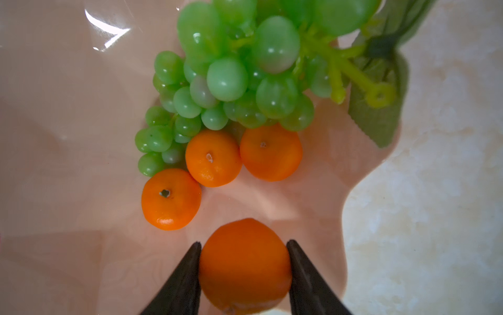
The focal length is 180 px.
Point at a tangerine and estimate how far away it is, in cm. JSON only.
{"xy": [245, 268], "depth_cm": 7.2}
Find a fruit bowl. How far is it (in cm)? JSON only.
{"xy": [82, 250], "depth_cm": 12.1}
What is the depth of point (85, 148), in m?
0.140
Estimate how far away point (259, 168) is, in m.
0.125
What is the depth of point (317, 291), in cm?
6.4
